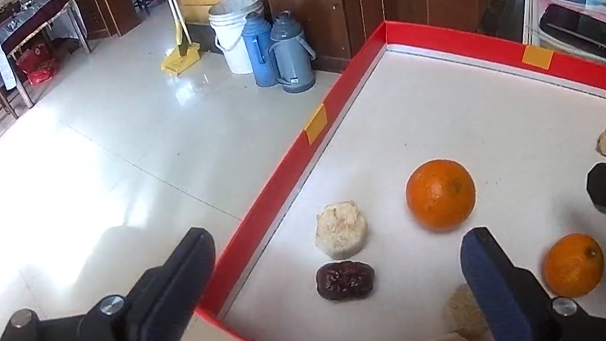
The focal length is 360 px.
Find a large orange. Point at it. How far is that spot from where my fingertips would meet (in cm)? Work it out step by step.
Where the fingertips would meet: pixel (336, 227), depth ≈ 13.1 cm
Large orange: pixel (441, 195), depth ≈ 15.7 cm
Forward = object depth - fingertip depth = 15.7 - 13.1 = 2.6 cm
Right of the fingertips ≈ 4.8 cm
Down from the fingertips ≈ -0.7 cm
Straight-line distance = sqrt(forward^2 + right^2 + down^2) = sqrt(2.6^2 + 4.8^2 + (-0.7)^2) = 5.5 cm
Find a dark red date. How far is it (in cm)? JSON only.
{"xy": [344, 280], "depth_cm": 14.6}
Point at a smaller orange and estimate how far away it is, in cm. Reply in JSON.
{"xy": [573, 264], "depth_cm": 12.5}
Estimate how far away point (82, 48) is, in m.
2.96
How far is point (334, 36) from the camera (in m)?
1.60
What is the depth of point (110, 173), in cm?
144.4
